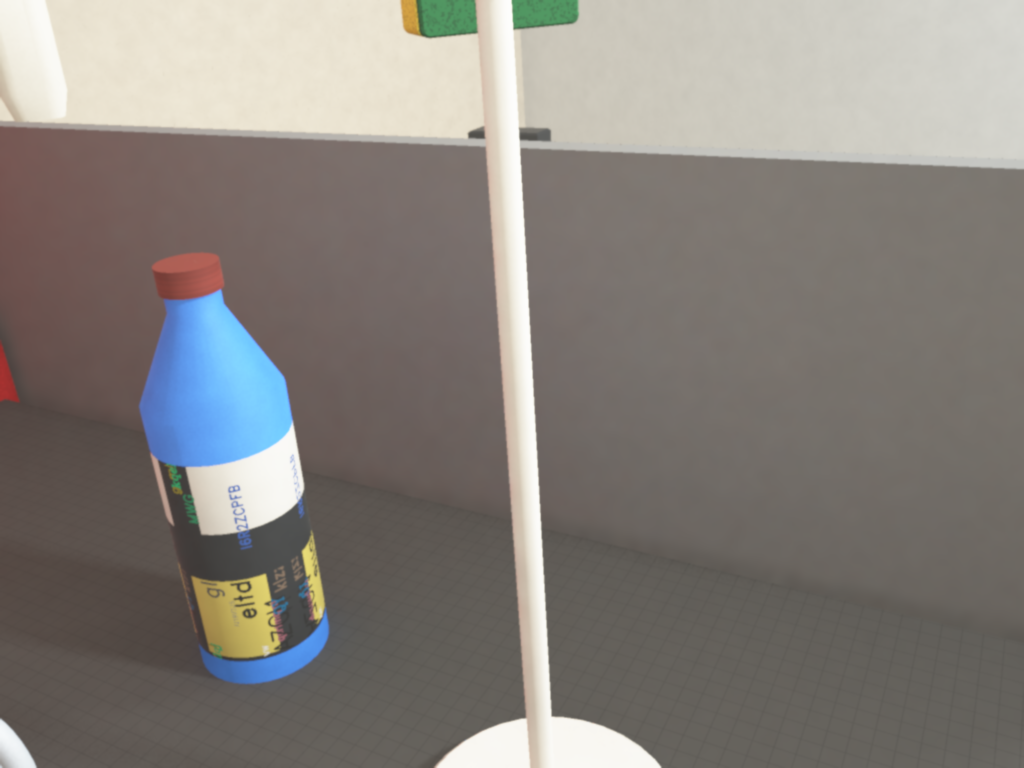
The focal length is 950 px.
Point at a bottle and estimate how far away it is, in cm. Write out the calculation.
Location: (231, 483)
Endpoints: (177, 255), (282, 676)
Apparent size = sqrt((282 - 177)**2 + (676 - 255)**2) = 434 px
Physical size ~ 22.5 cm
Depth = focal length * physical size / apparent size = 950 * 22.5 / 434 = 49.3 cm
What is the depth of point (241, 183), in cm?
64.4
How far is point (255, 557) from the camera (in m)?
0.470
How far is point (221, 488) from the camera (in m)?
0.450
